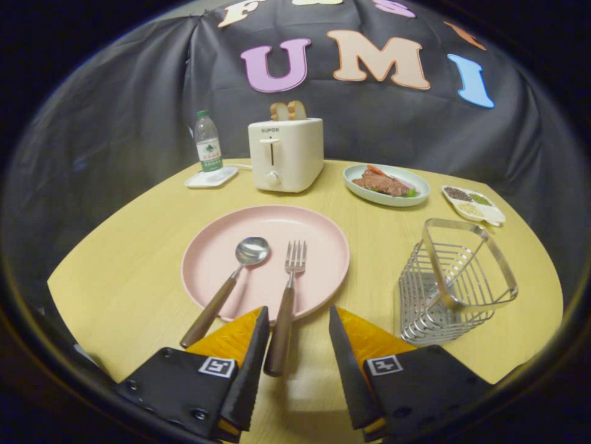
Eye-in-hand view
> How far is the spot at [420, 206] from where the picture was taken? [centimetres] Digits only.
36.0
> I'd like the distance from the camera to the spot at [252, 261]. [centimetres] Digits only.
24.7
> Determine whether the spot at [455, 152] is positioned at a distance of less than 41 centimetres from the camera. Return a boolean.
False
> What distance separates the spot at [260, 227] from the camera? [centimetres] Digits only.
31.0
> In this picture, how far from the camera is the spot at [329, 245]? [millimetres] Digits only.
262
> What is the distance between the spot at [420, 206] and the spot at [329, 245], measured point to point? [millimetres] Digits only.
246
